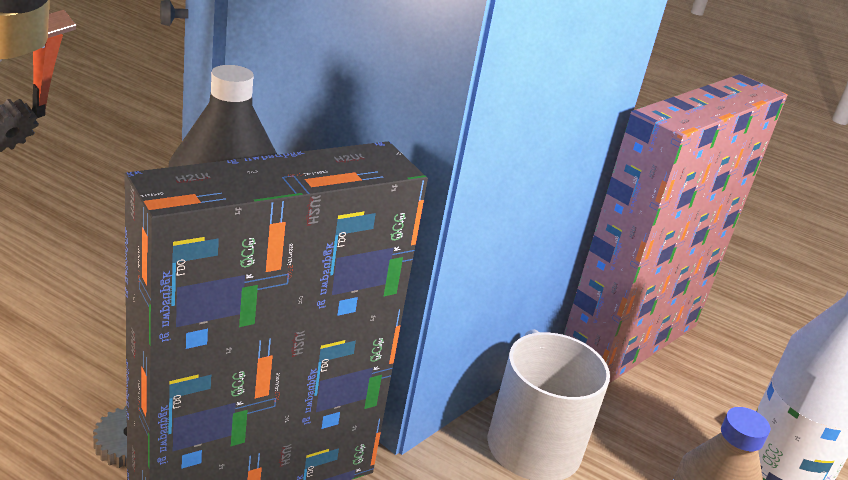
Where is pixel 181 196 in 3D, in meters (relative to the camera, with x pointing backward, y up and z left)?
(-0.578, 0.027, 0.148)

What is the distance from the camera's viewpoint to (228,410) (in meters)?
0.67

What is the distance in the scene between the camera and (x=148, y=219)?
561 millimetres

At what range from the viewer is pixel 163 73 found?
55.26 inches

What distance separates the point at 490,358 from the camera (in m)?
0.87

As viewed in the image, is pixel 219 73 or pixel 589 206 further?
pixel 589 206

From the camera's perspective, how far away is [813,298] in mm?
1160

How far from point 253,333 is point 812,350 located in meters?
0.41

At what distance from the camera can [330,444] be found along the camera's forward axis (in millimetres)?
752

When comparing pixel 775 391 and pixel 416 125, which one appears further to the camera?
pixel 775 391

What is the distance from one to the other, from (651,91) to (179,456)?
121.9 centimetres

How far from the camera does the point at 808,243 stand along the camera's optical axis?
1.28 meters

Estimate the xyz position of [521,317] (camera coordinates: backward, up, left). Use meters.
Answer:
(-0.880, -0.072, -0.091)

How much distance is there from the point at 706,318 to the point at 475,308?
0.40m

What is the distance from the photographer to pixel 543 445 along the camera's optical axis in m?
0.80

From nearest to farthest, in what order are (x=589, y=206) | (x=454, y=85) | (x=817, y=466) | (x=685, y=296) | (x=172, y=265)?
(x=172, y=265), (x=454, y=85), (x=817, y=466), (x=589, y=206), (x=685, y=296)

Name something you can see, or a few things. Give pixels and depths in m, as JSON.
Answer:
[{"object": "box", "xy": [670, 217], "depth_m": 0.856}]

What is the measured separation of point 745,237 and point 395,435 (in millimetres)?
662
